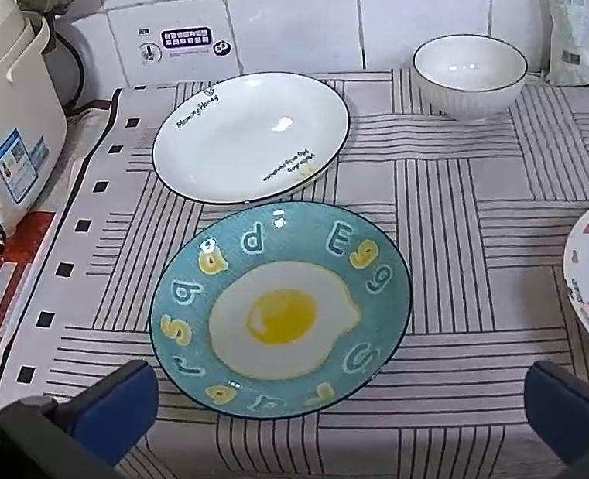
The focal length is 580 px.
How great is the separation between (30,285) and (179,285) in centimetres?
17.2

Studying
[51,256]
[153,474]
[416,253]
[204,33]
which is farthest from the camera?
[204,33]

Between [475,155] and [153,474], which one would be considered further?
[475,155]

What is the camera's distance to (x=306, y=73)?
69.4 cm

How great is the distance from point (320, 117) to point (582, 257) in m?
0.302

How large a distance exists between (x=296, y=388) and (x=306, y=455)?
49 millimetres

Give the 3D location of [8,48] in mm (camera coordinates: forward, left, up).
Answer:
(522, 297, 193)

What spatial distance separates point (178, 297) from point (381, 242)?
16.9 centimetres

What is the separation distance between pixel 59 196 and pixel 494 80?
496 mm

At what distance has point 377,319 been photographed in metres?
0.427

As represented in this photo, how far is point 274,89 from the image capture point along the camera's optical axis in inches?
24.98

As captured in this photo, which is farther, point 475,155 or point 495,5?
point 495,5

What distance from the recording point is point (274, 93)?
63.3 centimetres

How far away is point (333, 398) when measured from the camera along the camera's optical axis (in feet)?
1.230

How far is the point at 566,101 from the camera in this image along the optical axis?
59.6 cm

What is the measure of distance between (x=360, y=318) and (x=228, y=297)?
0.110m

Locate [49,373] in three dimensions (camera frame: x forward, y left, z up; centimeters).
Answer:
(44.9, 20.7, -11.2)

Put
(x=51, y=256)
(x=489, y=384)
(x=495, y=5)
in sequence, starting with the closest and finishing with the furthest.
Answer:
1. (x=489, y=384)
2. (x=51, y=256)
3. (x=495, y=5)

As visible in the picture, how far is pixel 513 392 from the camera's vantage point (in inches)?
14.86

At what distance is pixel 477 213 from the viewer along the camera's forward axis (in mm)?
498

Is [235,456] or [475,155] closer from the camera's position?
[235,456]

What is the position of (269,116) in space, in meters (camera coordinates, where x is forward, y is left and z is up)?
(0.626, 0.028, 0.134)

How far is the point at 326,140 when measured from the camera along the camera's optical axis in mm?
577
